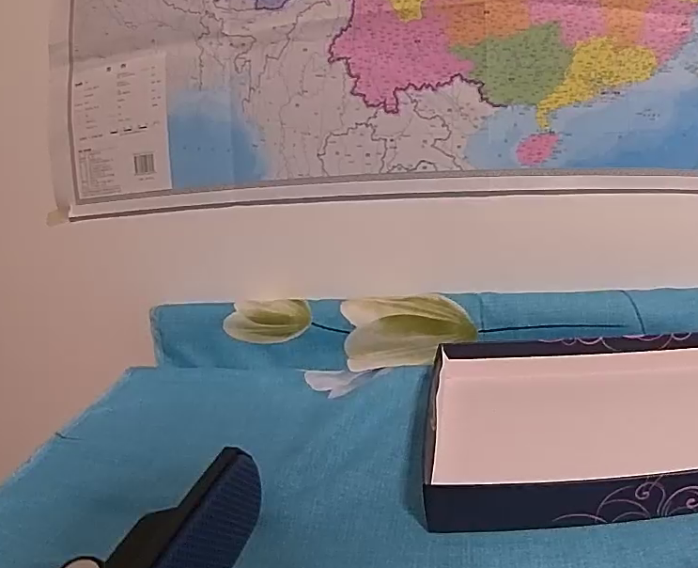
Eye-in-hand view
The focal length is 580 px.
What distance separates the shallow dark-blue box at (580,505) from the camera, in millimetres? 261 mm.
hey which is further back, the surface at (64,316) or the surface at (348,383) The surface at (64,316).
Which of the surface at (167,238) and the surface at (694,189) is the camera farther from? The surface at (167,238).
How much distance lies between the shallow dark-blue box at (580,505) and the surface at (694,189), point to point, in millimetres? 342 mm.
When you look at this photo, can you tell me which of the two, the surface at (154,207) or the surface at (602,312), is positioned farther away from the camera that took it? The surface at (154,207).
how far between the surface at (167,238) and the surface at (28,480)
(Unit: millimetres) 300 mm.
